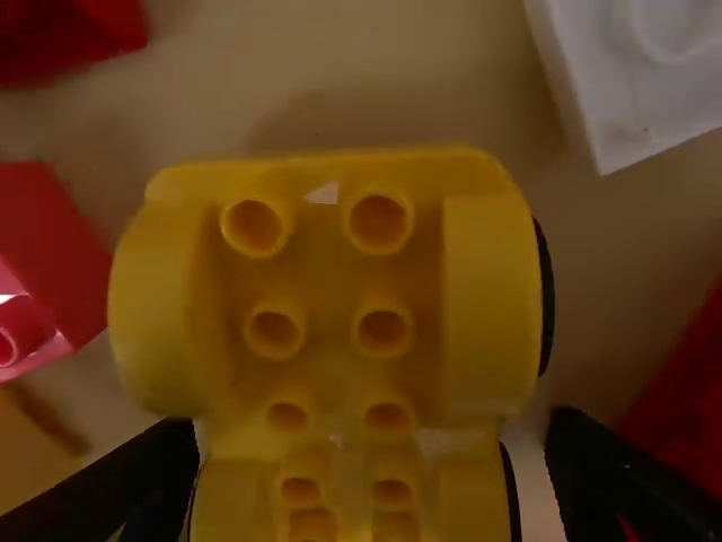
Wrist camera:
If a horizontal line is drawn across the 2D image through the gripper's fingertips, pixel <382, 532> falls below it.
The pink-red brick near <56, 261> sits 70 mm from the gripper's fingertips.
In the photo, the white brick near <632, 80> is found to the right of the gripper.
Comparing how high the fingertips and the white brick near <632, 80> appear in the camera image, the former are lower.
